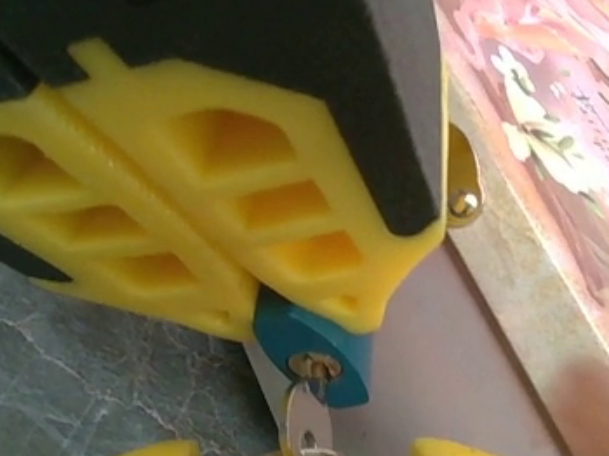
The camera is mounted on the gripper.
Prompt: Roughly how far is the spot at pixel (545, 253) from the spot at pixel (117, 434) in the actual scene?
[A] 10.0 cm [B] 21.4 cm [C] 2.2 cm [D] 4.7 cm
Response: [A]

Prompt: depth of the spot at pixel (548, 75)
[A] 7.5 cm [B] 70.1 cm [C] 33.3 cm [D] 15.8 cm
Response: [D]

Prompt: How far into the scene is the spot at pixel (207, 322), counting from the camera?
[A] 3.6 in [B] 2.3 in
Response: [A]

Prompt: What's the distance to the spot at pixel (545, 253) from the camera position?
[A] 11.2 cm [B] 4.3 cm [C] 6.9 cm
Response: [A]

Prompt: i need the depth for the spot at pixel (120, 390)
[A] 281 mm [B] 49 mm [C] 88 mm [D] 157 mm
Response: [D]

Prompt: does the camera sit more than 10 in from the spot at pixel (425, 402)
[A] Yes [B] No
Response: [B]

